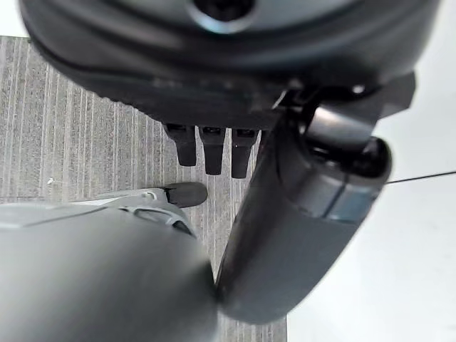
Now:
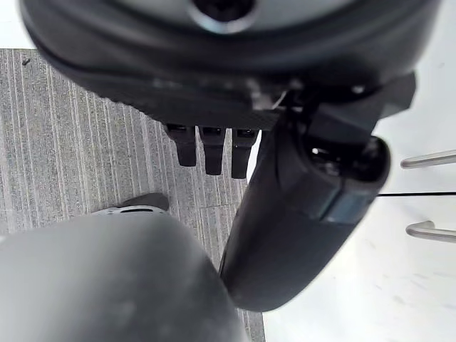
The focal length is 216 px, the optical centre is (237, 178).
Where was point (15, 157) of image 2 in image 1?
[78, 136]
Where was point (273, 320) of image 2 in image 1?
[299, 331]
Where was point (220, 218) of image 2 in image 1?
hidden
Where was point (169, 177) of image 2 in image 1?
hidden
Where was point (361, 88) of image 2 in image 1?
on the gripper
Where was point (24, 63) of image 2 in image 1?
hidden
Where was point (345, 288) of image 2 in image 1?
[396, 280]
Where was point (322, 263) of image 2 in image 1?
on the gripper
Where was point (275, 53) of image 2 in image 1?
on the gripper
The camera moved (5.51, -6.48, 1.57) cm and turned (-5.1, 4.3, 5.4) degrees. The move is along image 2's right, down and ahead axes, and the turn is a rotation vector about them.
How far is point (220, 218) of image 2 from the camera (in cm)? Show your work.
Same point in image 1: hidden, so can't triangulate
Depth by eye ≈ 59.8 cm
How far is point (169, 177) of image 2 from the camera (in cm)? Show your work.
Same point in image 1: hidden, so can't triangulate
Depth by eye ≈ 56.2 cm
